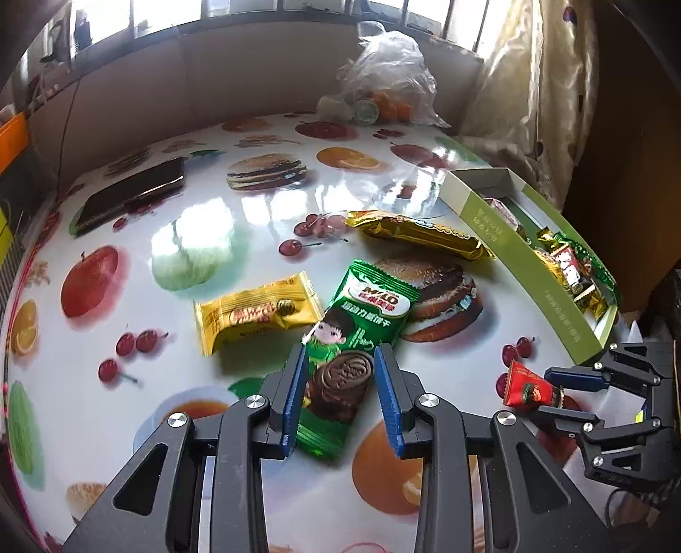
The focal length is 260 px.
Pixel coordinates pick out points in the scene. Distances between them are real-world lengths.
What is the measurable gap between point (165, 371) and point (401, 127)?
0.508 m

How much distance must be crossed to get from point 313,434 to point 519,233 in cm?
27.9

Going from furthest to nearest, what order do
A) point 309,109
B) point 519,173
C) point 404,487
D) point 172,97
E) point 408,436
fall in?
point 519,173 → point 309,109 → point 172,97 → point 404,487 → point 408,436

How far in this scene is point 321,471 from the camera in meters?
0.115

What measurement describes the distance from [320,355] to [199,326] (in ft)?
0.248

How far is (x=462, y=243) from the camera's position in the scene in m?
0.204

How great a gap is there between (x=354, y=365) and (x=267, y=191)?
7.60 inches

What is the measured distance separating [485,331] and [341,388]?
0.122 m

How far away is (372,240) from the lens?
0.219 meters

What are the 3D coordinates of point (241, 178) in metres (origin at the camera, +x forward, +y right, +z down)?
(0.261, -0.109, -0.120)

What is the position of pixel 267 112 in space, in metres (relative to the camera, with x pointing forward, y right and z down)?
(0.413, -0.137, -0.335)

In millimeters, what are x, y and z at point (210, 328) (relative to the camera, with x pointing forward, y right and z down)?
(141, -76, 25)

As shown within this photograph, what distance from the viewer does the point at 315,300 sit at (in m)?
0.165

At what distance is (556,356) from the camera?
16.8 cm

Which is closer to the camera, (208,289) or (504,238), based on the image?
(208,289)

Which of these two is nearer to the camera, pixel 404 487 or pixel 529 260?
pixel 404 487

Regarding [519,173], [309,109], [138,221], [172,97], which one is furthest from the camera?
[519,173]

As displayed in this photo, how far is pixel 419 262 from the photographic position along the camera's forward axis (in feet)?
0.690

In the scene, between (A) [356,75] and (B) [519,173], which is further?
(B) [519,173]

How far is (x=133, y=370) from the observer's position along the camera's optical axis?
0.129m

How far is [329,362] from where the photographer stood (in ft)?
0.461

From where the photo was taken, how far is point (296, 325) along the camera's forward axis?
154mm

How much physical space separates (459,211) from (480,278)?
87mm
